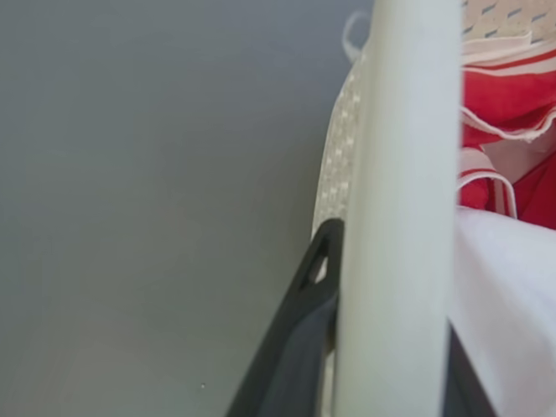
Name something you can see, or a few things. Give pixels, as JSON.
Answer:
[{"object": "handle", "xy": [406, 128]}]

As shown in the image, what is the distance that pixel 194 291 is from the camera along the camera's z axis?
0.20m

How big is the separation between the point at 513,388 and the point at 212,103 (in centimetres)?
17.5

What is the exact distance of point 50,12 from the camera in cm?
19.6

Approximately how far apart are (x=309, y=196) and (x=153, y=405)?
120 mm

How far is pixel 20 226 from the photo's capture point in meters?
0.19

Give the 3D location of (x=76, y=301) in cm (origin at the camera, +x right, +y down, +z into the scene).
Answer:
(-8.7, 4.1, 19.2)

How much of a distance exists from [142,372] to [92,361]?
2.2 cm

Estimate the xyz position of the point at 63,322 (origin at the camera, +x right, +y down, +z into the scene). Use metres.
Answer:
(-0.092, 0.049, 0.191)

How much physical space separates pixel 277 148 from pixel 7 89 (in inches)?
4.65

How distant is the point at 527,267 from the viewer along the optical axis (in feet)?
0.40

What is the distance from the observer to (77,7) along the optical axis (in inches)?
7.78

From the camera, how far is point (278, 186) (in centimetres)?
20.8

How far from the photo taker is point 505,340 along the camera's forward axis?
0.12 meters

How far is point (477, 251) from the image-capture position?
122mm
